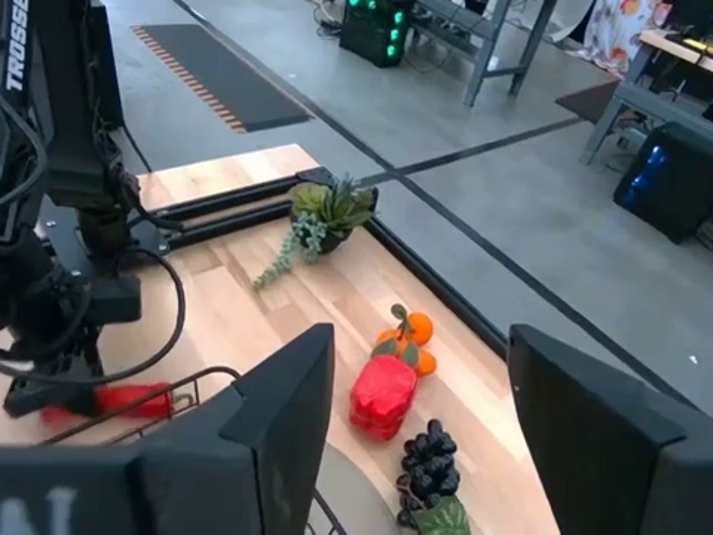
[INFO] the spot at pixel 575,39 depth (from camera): 470 centimetres
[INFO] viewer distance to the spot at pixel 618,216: 277 centimetres
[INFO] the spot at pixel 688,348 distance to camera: 204 centimetres
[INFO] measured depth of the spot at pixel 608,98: 431 centimetres
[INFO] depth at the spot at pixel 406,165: 273 centimetres
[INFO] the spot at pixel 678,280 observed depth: 241 centimetres
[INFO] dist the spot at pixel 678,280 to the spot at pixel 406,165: 157 centimetres
